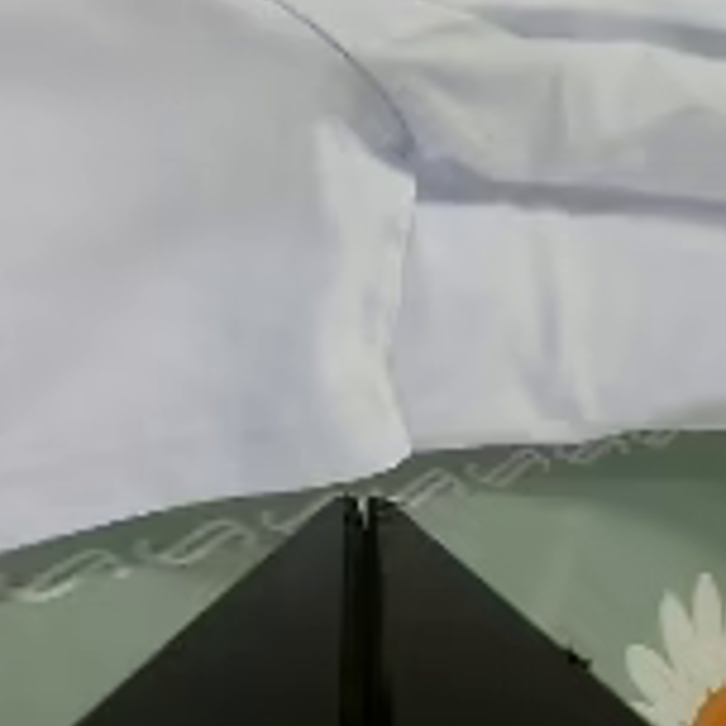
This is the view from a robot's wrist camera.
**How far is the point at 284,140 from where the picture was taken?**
The point at 284,140 is at a depth of 300 mm.

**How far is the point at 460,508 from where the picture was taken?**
The point at 460,508 is at a depth of 332 mm.

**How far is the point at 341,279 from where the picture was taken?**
The point at 341,279 is at a depth of 309 mm.

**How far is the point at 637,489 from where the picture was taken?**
The point at 637,489 is at a depth of 372 mm.

